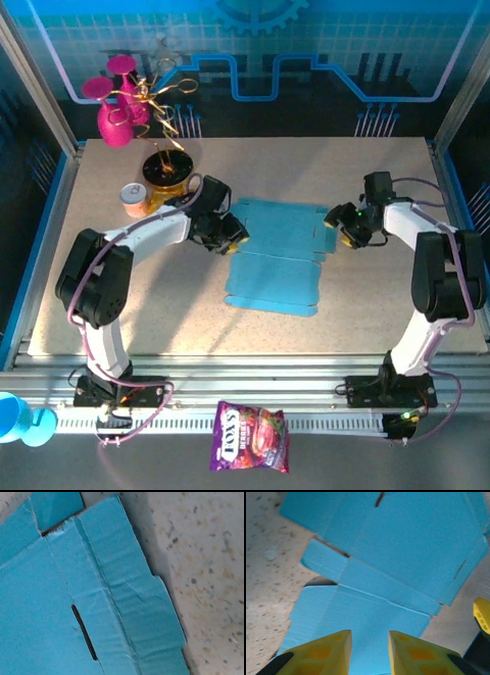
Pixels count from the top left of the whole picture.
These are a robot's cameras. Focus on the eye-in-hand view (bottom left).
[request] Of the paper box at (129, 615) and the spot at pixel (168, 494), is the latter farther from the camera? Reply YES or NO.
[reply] NO.
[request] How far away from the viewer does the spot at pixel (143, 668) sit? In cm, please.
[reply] 13.6 cm.
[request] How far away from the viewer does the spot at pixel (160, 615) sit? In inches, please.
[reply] 4.8 in.
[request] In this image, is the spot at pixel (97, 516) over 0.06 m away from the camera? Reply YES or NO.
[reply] YES.
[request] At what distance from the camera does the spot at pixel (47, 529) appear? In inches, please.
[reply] 5.8 in.
